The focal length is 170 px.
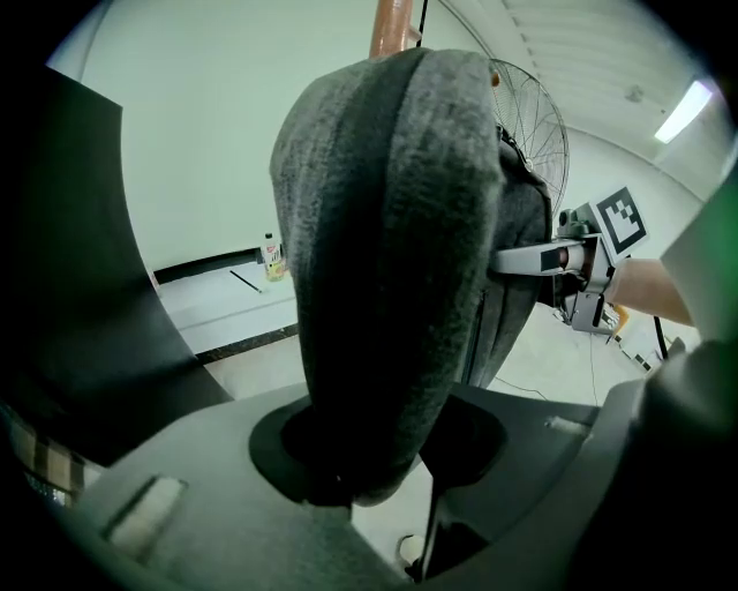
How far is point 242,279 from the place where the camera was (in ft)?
2.523

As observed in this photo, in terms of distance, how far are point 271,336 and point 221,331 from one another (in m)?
0.272

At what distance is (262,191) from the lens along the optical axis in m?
0.670

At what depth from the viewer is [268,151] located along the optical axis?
582 millimetres

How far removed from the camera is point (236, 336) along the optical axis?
777 mm

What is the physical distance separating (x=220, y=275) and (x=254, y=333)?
1.190 ft

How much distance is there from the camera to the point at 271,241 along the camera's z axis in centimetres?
68.6

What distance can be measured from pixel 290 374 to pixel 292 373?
1.4cm

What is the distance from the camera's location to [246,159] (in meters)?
0.550

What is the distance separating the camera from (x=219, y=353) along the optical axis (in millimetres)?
749

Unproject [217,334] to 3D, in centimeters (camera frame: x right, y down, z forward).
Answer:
(-78.0, 20.7, 70.4)

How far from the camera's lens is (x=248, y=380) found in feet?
2.413

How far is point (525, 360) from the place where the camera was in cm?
101.1

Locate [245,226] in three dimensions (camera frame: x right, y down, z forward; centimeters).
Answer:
(-61.5, -32.6, 71.2)

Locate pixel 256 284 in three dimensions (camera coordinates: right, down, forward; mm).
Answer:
(-554, -44, 755)
